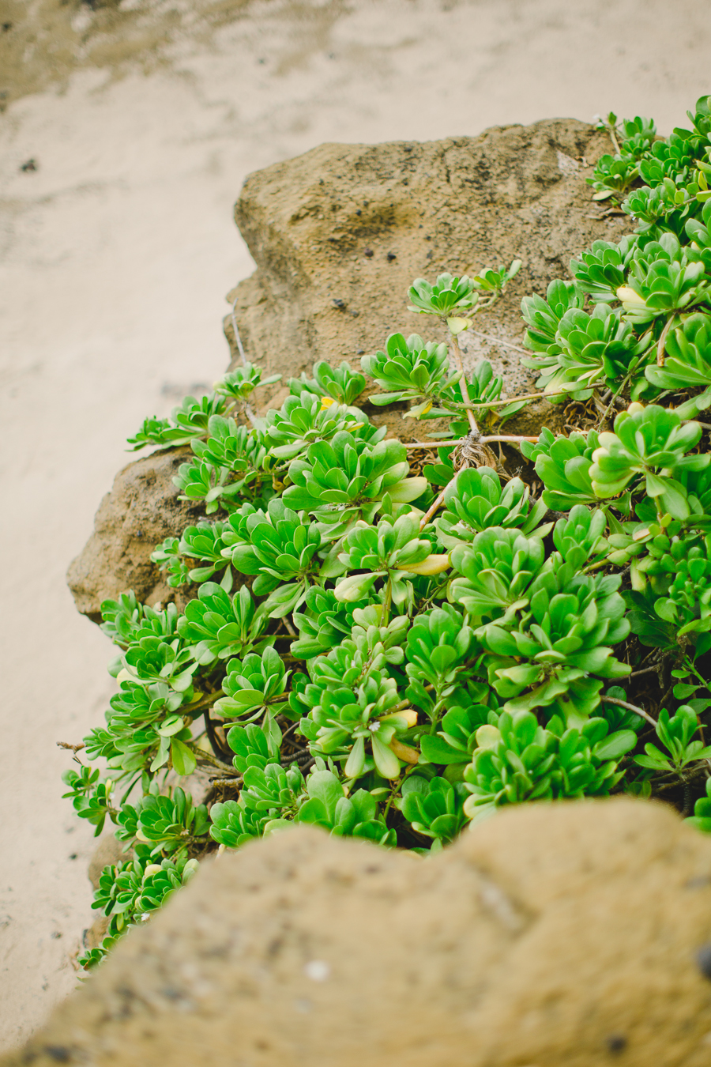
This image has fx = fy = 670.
From this vantage point, how far off is the plant stem at column 464, row 386, in mm? Roughly is fine. Return JSON.
Answer: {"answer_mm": 728}
